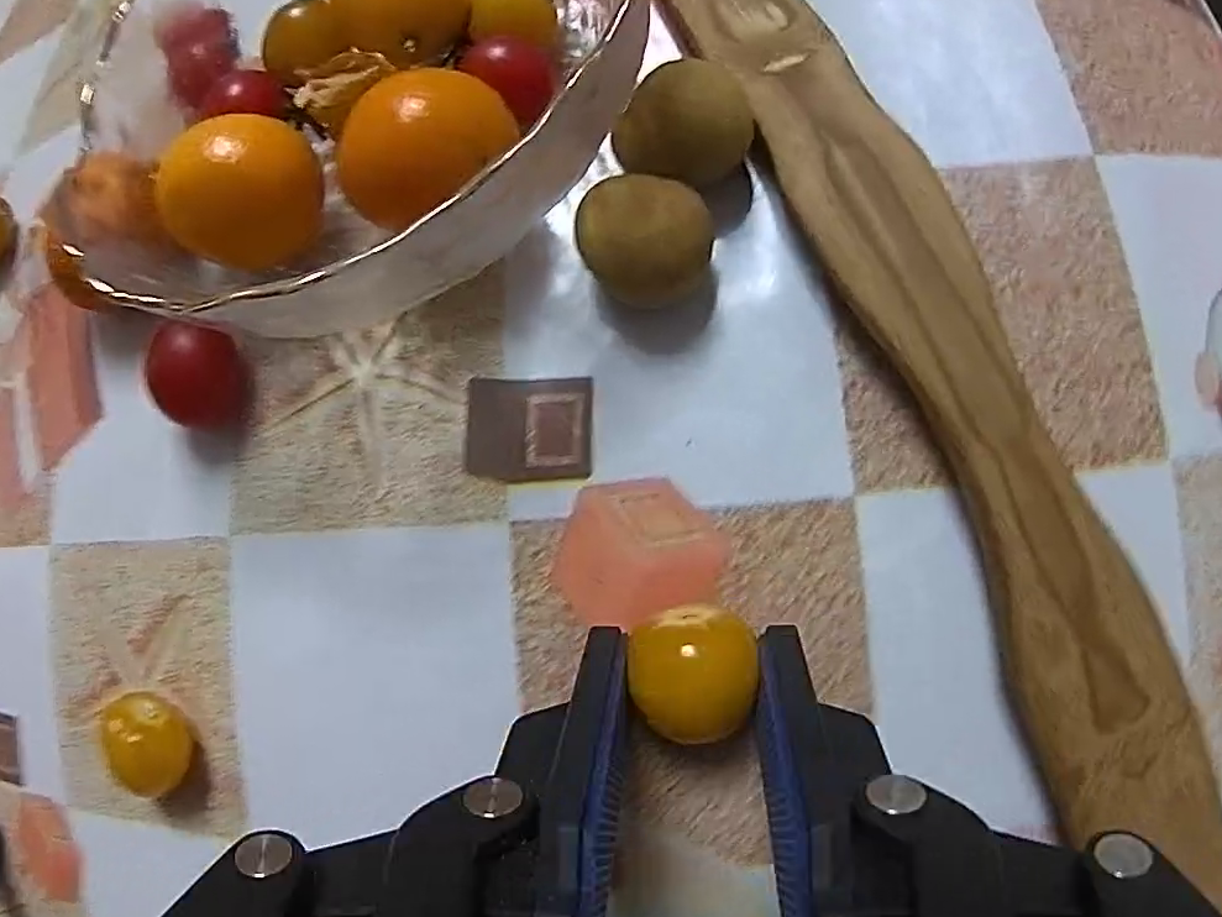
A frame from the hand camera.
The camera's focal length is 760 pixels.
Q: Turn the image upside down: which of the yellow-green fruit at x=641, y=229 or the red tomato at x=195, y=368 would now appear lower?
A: The yellow-green fruit.
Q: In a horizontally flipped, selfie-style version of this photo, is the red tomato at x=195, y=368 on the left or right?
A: Right.
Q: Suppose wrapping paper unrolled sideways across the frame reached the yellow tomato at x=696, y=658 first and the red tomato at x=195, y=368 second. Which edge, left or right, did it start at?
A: Right.
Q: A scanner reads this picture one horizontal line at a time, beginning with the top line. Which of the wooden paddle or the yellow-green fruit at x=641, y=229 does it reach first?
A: The yellow-green fruit.
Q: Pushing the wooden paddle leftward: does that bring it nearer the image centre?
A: Yes.
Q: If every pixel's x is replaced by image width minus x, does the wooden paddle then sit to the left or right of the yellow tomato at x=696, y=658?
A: Left.
